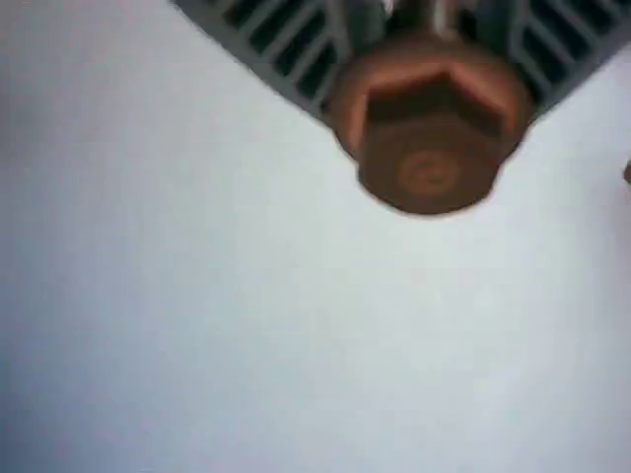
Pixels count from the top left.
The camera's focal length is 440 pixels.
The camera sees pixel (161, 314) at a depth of 0.218m.
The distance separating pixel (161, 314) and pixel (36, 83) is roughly 0.115m.
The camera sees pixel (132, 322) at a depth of 0.217m.
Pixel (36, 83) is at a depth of 0.188m.
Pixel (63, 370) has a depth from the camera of 0.217m.
